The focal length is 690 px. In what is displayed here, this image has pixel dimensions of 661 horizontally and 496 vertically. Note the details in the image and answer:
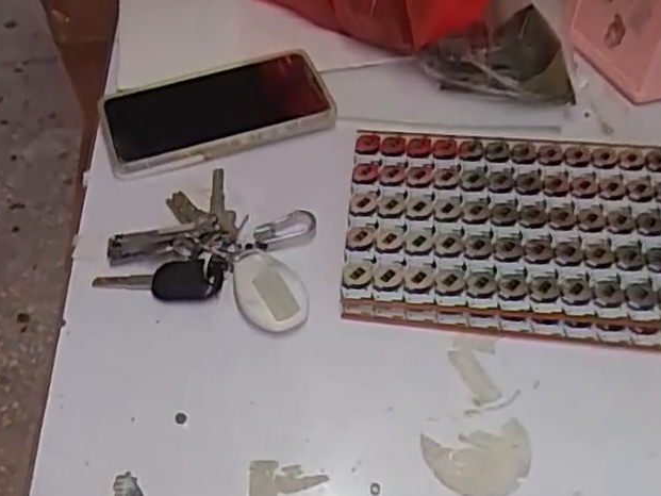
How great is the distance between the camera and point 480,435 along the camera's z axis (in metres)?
0.353

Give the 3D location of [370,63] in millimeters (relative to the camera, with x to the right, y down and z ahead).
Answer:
(32, -148, 553)

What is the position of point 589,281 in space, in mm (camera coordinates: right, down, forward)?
(150, 20, 404)

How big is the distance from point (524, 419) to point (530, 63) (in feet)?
0.899

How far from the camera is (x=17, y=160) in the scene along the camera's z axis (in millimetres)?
1700

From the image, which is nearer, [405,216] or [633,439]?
[633,439]

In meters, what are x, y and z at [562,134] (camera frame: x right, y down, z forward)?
(0.167, -0.082, 0.501)

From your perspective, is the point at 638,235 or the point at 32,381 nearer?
the point at 638,235

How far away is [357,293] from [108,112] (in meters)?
0.250

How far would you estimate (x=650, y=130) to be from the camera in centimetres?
50.6

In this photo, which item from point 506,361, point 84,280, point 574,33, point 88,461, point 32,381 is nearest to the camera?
point 88,461

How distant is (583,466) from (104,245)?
0.302m

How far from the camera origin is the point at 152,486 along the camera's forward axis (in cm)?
33.4

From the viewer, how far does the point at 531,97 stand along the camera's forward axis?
493 mm

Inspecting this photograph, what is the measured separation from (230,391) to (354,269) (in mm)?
101

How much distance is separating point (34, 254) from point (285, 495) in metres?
1.267

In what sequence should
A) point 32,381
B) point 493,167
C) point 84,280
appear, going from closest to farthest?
point 84,280, point 493,167, point 32,381

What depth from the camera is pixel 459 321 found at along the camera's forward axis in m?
0.395

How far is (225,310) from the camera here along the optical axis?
0.402 metres

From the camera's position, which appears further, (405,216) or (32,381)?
(32,381)

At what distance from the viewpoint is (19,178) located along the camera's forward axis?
1675 mm

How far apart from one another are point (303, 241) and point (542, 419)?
17.4 cm

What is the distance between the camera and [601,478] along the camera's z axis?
338 mm
